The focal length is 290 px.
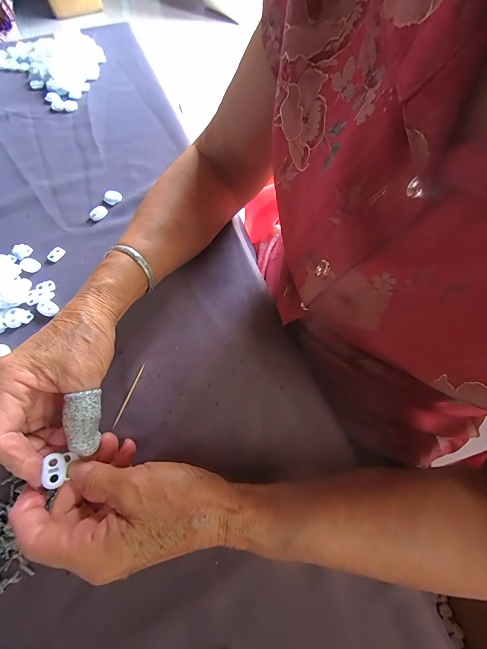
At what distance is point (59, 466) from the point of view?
0.668ft

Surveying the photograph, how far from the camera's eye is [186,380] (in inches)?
11.05

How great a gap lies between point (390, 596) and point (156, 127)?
608mm

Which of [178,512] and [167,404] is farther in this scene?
[167,404]

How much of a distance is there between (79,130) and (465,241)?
546 mm

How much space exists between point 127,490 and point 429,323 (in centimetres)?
20.7

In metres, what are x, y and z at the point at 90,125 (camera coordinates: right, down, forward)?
(-0.240, -0.314, 0.457)

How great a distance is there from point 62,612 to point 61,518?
0.079m

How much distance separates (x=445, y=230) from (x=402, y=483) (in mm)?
180

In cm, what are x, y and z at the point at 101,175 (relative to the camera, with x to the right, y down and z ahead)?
(-19.8, -20.8, 40.6)

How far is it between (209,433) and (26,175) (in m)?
0.432

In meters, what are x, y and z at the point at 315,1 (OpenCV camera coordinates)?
(0.043, -0.191, 0.172)

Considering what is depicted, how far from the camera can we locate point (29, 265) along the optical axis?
1.098ft

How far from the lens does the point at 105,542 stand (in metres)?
0.166

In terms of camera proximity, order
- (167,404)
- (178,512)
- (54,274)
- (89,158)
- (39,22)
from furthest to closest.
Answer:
(39,22)
(89,158)
(54,274)
(167,404)
(178,512)

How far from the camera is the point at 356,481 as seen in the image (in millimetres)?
224

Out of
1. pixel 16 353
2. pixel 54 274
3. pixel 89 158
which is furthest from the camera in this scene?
pixel 89 158

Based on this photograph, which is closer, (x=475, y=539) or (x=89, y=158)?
(x=475, y=539)

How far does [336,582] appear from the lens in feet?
0.709

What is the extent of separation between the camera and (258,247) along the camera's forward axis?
44.8 centimetres

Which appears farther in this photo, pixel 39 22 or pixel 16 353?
pixel 39 22

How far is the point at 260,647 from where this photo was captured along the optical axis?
0.199 metres

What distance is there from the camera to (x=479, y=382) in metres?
0.167
